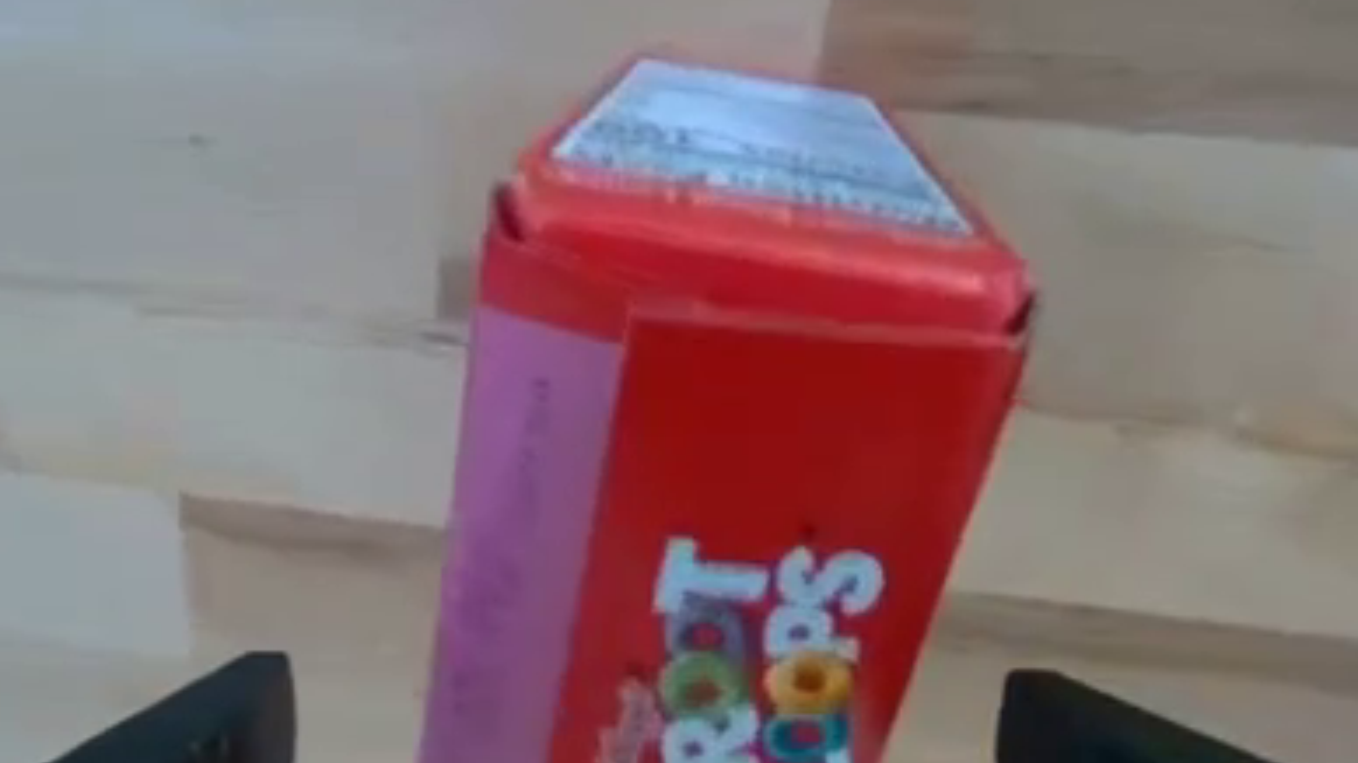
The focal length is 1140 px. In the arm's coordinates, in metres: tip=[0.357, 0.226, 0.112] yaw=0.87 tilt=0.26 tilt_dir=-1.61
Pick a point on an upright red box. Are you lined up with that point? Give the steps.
Upright red box: pixel (719, 561)
Where the gripper would land: (655, 714)
Error right in the picture ≈ 0.005 m
Error up in the picture ≈ 0.022 m
Picture right, in the arm's axes = (cos(yaw), sin(yaw)) = (cos(0.87), sin(0.87)) = (0.645, 0.764)
Picture up, in the arm's axes = (-sin(yaw), cos(yaw)) = (-0.764, 0.645)
Move = error right × picture right + error up × picture up = 0.005 × (0.645, 0.764) + 0.022 × (-0.764, 0.645) = (-0.014, 0.018) m
Target = tip + move = (0.357, 0.226) + (-0.014, 0.018) = (0.343, 0.244) m
Length of the move = √((-0.014)² + 0.018²) = 0.023 m
Lined up (within 0.02 m)? 0.023 ≥ 0.02, so no
